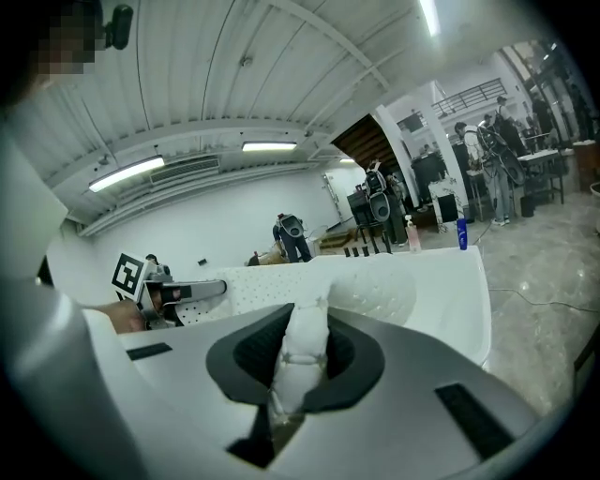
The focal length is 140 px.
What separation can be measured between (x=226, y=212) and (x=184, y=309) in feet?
10.558

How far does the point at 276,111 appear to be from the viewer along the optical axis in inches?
74.47

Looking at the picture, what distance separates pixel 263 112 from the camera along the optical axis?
181.1cm

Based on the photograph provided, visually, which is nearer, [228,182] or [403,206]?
[403,206]

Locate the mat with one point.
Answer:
[303, 352]

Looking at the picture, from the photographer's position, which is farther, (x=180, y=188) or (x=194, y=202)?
(x=194, y=202)

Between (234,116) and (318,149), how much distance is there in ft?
7.805

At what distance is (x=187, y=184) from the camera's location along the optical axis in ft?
7.100

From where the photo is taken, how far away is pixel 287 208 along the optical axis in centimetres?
388.0

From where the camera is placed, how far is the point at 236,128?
170.8 centimetres

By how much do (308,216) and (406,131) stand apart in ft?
12.075

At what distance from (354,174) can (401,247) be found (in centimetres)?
461.3

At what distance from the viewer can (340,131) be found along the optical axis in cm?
289.7

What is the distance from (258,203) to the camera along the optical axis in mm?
3423

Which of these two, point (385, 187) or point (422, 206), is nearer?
point (385, 187)

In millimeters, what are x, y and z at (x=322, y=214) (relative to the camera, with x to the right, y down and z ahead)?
(670, -730, 4620)

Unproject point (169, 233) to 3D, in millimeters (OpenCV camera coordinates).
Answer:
(-2617, -48, 2210)

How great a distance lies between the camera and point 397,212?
2131mm
